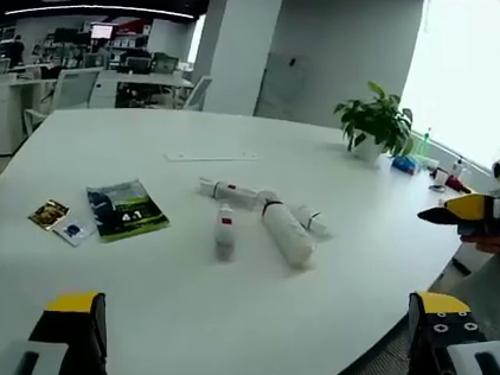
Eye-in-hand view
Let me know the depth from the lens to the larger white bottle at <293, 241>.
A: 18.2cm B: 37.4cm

B

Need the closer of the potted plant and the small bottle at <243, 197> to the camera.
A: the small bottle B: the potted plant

A

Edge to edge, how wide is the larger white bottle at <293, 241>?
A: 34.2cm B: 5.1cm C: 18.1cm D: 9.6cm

B

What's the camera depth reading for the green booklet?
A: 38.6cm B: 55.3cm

A

